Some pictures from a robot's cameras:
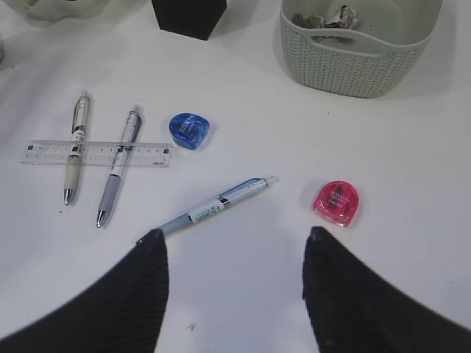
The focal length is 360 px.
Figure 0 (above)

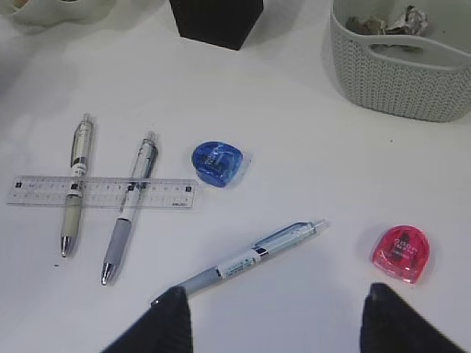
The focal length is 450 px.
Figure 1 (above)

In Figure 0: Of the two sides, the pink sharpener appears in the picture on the right.
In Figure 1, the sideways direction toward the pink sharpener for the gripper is right.
